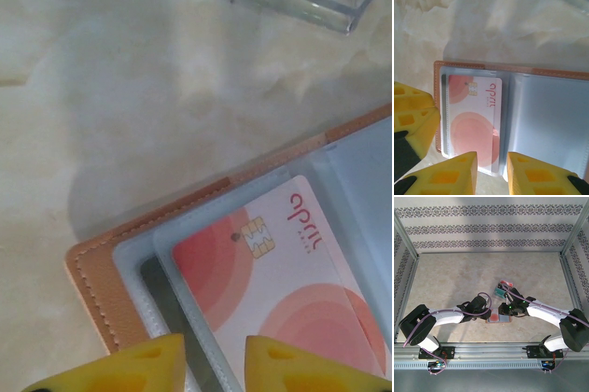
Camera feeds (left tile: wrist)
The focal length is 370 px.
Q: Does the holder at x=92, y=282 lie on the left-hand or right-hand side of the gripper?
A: Left
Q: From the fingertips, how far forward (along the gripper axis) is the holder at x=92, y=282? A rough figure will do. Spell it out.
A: Two centimetres
